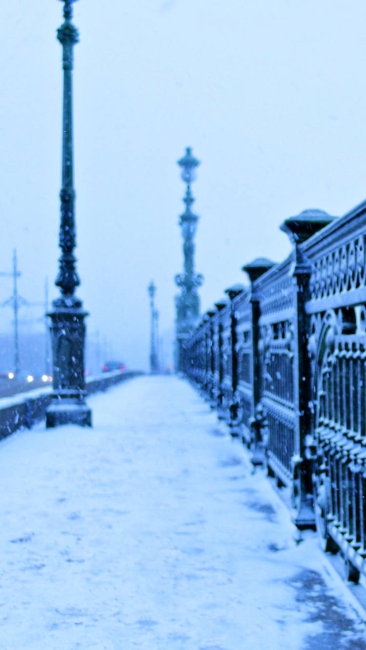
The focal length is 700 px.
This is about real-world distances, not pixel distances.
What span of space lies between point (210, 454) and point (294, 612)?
5014 millimetres

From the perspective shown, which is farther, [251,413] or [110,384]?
[110,384]

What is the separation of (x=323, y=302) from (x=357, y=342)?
27.8 inches

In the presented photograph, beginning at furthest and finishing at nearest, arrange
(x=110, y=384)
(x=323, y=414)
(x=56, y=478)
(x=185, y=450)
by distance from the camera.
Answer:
(x=110, y=384) → (x=185, y=450) → (x=56, y=478) → (x=323, y=414)

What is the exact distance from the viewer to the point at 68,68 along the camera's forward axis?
38.5 feet

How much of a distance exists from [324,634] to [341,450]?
0.84m

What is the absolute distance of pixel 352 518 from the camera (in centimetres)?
327

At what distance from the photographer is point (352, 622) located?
3051mm

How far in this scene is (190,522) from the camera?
16.0ft

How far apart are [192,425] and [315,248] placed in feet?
26.4

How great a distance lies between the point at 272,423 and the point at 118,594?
2.90 meters

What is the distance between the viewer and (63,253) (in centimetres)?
1168

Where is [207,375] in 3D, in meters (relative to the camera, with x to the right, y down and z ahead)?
(0.59, 1.20, 16.53)

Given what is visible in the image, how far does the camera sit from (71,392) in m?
11.4

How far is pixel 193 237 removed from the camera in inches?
2352

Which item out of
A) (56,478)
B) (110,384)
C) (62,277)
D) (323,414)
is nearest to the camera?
(323,414)

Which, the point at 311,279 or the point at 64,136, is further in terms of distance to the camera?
the point at 64,136

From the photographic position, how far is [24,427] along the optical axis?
10969 millimetres

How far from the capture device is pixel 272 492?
19.3ft

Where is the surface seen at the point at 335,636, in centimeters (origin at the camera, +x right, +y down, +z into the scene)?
(64, 130, 290)

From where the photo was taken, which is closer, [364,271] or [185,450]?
[364,271]

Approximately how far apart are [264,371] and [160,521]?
2146 mm

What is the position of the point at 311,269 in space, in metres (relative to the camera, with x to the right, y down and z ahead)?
(0.78, -0.34, 4.24)
